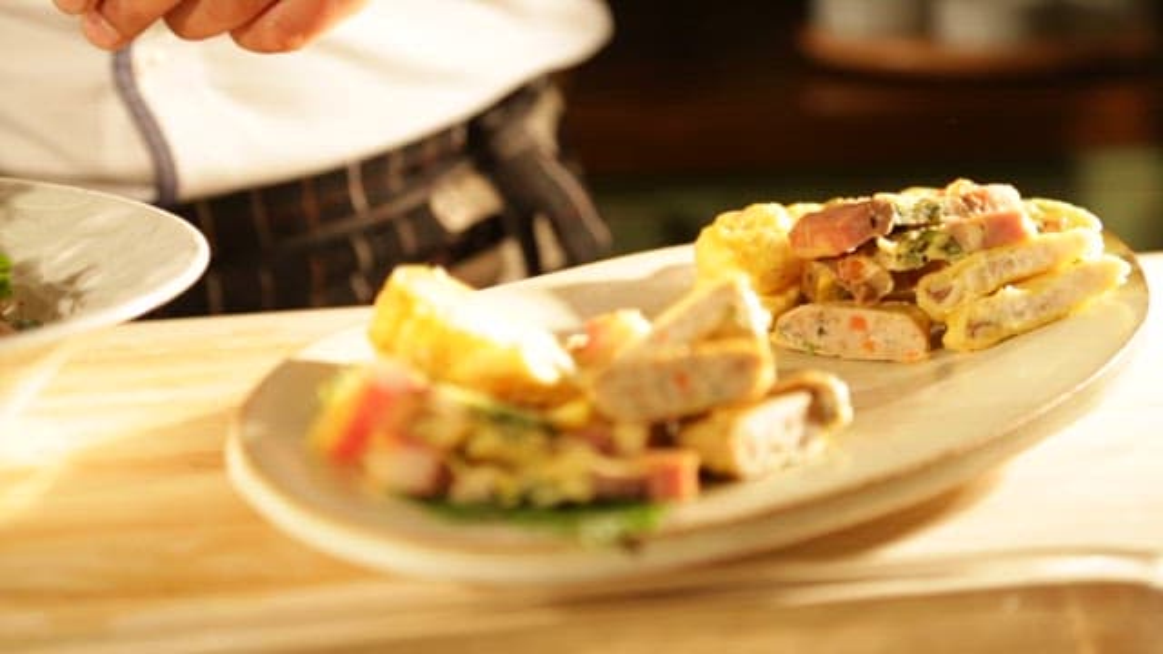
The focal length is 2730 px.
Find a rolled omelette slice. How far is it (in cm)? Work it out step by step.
Location: (1033, 302)
Edge pixels: (944, 338), (1129, 264)
Size in pixels = √((1129 - 944)² + (338 - 264)²) = 199 px
Actual size ≈ 7.4 cm
Distance = focal length × actual size / size in pixels = 2730 × 7.4 / 199 = 101.5 cm
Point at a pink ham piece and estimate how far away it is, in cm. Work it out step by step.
Location: (840, 227)
Edge pixels: (791, 244), (893, 209)
Size in pixels = √((893 - 791)² + (244 - 209)²) = 108 px
Actual size ≈ 4.0 cm
Distance = focal length × actual size / size in pixels = 2730 × 4.0 / 108 = 101.1 cm
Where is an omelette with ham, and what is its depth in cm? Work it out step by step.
Location: (567, 400)
Edge pixels: (324, 400), (847, 400)
Size in pixels = 847 - 324 = 523 px
Actual size ≈ 16.5 cm
Distance = focal length × actual size / size in pixels = 2730 × 16.5 / 523 = 86.1 cm
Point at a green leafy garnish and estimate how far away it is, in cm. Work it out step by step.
Location: (564, 518)
Edge pixels: (418, 500), (658, 524)
Size in pixels = √((658 - 418)² + (524 - 500)²) = 241 px
Actual size ≈ 7.3 cm
Distance = focal length × actual size / size in pixels = 2730 × 7.3 / 241 = 82.7 cm
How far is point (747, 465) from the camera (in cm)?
86.0
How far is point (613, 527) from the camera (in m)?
0.82
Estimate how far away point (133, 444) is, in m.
0.98
